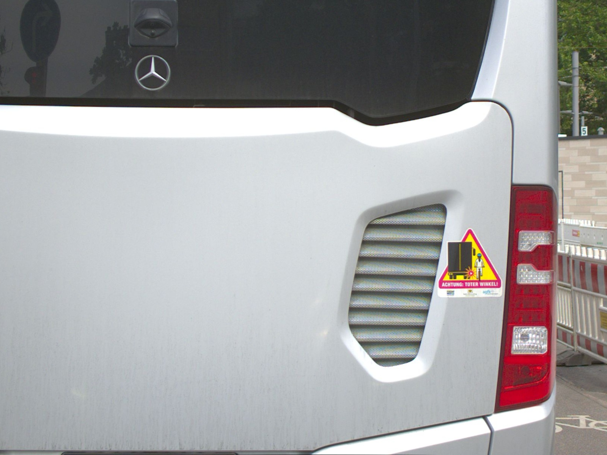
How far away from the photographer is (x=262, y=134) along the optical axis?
3.79m

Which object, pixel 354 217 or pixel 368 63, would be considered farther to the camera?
pixel 354 217

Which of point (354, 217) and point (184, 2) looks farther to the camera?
point (354, 217)

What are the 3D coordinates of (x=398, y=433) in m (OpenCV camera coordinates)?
(0.28, 0.61, 3.84)

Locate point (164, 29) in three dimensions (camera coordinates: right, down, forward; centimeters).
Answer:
(-41, -58, 382)

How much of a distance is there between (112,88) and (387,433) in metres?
1.29

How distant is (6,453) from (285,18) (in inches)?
59.2

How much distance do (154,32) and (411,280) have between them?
107 cm

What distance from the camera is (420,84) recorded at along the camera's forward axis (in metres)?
3.81

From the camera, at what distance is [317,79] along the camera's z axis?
12.6ft

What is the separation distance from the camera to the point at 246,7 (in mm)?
3799

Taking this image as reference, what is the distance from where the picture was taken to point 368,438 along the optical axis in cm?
383

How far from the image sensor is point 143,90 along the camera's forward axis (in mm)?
3799

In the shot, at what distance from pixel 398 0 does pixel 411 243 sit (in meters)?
0.71

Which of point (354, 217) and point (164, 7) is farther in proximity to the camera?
point (354, 217)

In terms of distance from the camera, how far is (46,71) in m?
3.78

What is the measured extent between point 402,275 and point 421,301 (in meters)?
0.10

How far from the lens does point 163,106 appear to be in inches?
151

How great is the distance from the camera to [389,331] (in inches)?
153

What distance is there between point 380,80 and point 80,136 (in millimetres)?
900

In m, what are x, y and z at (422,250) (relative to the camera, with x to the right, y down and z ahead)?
(0.36, 0.07, 3.89)
